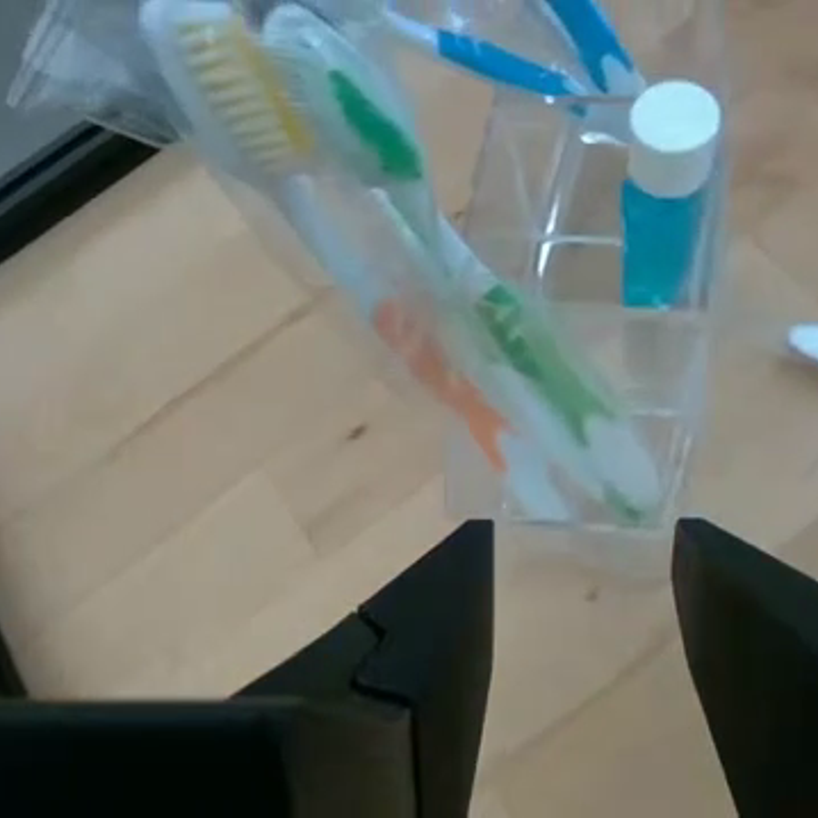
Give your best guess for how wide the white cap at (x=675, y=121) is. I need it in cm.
About 2.1 cm across.
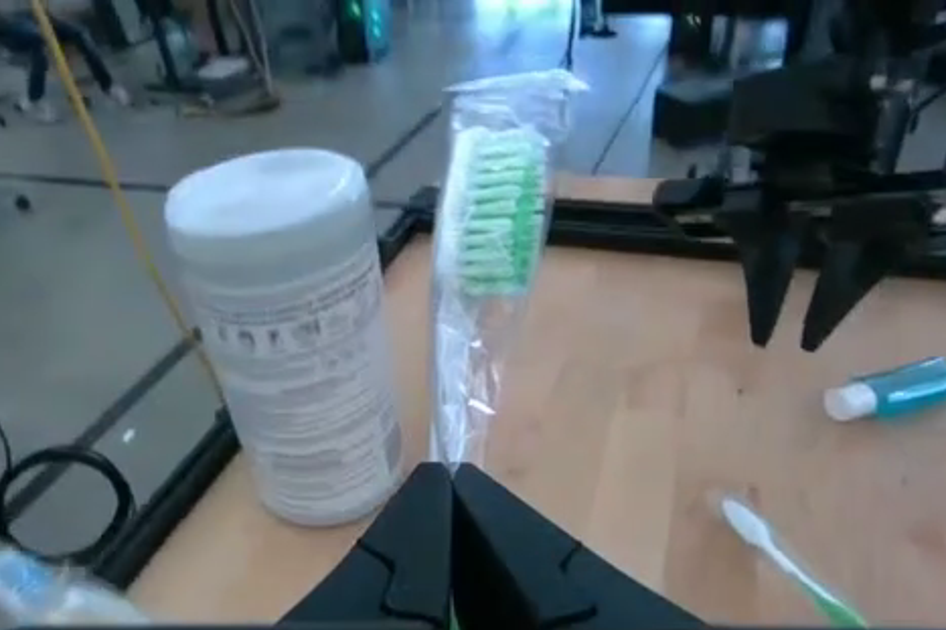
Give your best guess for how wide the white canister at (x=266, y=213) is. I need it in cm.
About 9.5 cm across.
